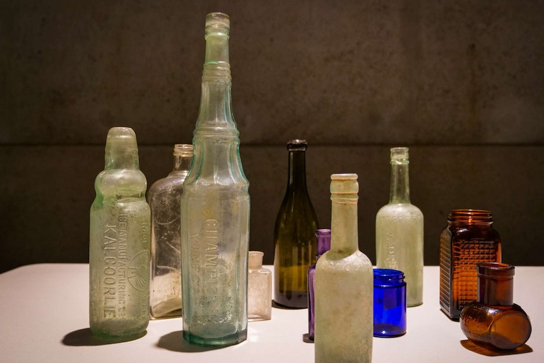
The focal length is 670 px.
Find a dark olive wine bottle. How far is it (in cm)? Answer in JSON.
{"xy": [294, 234], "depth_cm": 86.4}
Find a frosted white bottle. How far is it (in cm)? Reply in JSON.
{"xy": [401, 230], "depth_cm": 83.4}
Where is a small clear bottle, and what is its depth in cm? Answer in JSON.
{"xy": [119, 243], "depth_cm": 67.5}
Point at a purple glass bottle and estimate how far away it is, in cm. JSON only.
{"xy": [312, 276], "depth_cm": 69.4}
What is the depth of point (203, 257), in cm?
66.1
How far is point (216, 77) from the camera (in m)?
0.68
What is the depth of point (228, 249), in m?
0.67
